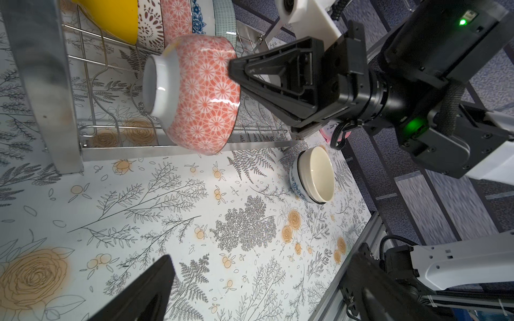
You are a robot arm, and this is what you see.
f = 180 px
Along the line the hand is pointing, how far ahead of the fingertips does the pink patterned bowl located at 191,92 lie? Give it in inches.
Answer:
3.4 inches.
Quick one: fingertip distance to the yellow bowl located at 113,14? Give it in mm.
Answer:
288 millimetres.
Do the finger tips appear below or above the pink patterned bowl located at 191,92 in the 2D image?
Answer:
Below.
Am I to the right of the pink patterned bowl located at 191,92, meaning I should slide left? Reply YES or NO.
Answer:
YES.
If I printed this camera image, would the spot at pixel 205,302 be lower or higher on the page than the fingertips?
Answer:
Lower.
